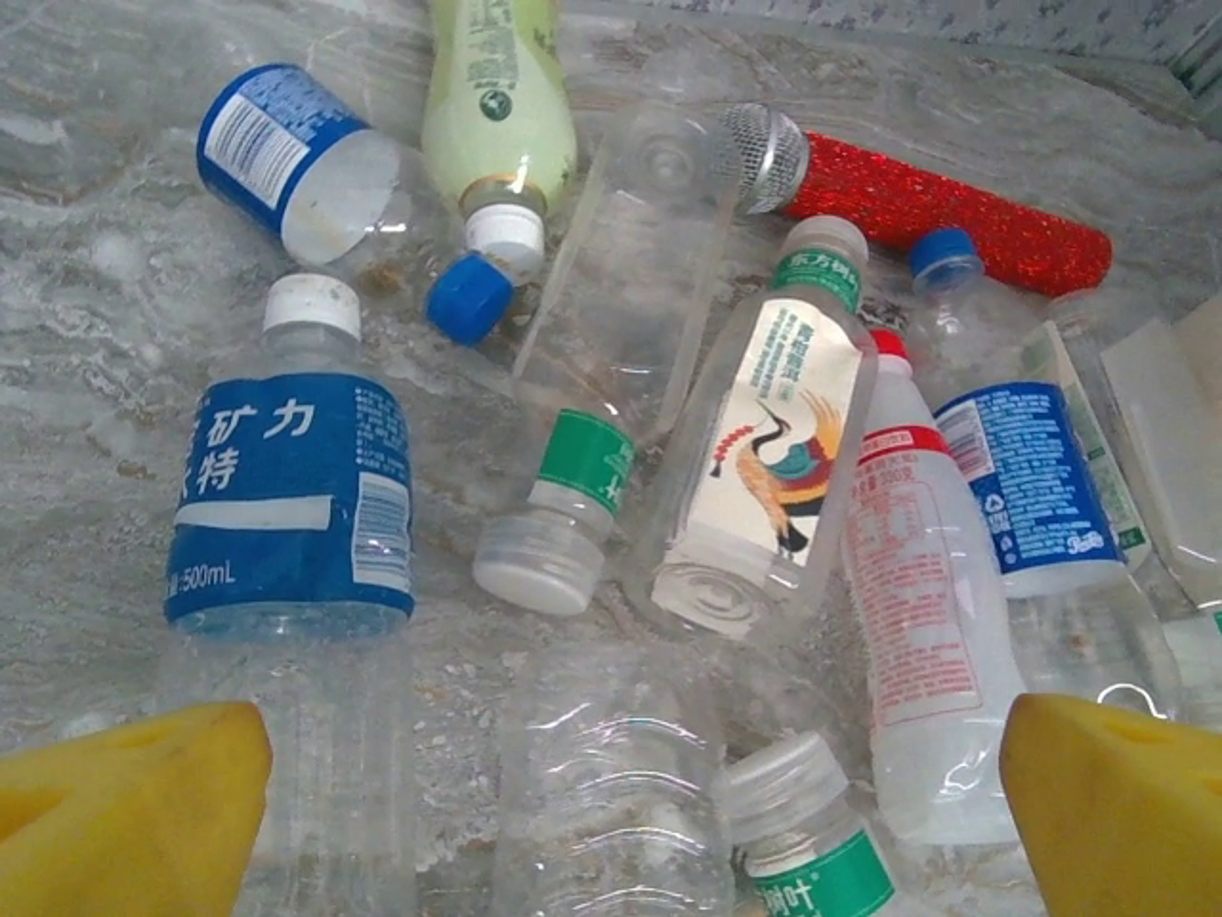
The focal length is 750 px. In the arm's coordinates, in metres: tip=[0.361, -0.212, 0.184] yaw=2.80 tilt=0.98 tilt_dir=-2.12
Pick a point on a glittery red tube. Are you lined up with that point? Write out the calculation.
Glittery red tube: pixel (898, 201)
Going straight down, the gripper lands at: (473, 819)
Error right in the picture: about 0.174 m
Error up in the picture: about 0.274 m
Picture right, in the arm's axes = (cos(yaw), sin(yaw)) = (cos(2.80), sin(2.80)) = (-0.942, 0.335)
Picture up, in the arm's axes = (-sin(yaw), cos(yaw)) = (-0.335, -0.942)
Move = error right * picture right + error up * picture up = 0.174 * (-0.942, 0.335) + 0.274 * (-0.335, -0.942) = (-0.256, -0.200) m
Target = tip + move = (0.361, -0.212) + (-0.256, -0.200) = (0.105, -0.412) m
Length of the move = sqrt((-0.256)^2 + (-0.200)^2) = 0.325 m
Lined up (within 0.02 m)? 0.325 >= 0.02, so no
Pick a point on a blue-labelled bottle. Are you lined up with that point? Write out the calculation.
Blue-labelled bottle: pixel (291, 549)
Going straight down, the gripper lands at: (473, 819)
Error right in the picture: about -0.060 m
Error up in the picture: about 0.058 m
Picture right, in the arm's axes = (cos(yaw), sin(yaw)) = (cos(2.80), sin(2.80)) = (-0.942, 0.335)
Picture up, in the arm's axes = (-sin(yaw), cos(yaw)) = (-0.335, -0.942)
Move = error right * picture right + error up * picture up = -0.060 * (-0.942, 0.335) + 0.058 * (-0.335, -0.942) = (0.037, -0.075) m
Target = tip + move = (0.361, -0.212) + (0.037, -0.075) = (0.398, -0.287) m
Length of the move = sqrt(0.037^2 + (-0.075)^2) = 0.084 m
Lined up (within 0.02 m)? 0.084 >= 0.02, so no
